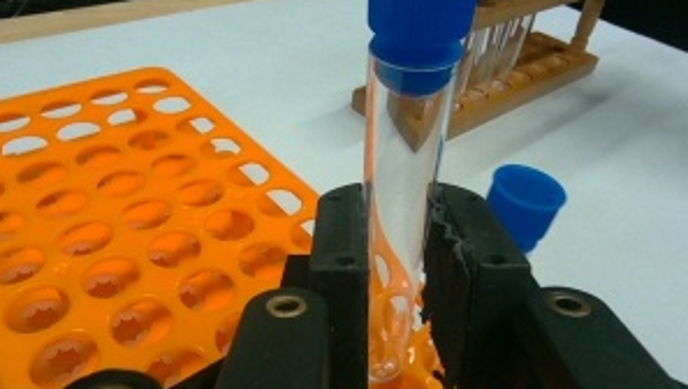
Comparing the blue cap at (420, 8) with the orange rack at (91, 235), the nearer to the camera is the blue cap.
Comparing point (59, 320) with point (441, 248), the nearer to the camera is point (441, 248).
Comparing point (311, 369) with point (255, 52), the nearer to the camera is point (311, 369).
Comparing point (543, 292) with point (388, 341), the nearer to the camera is point (543, 292).
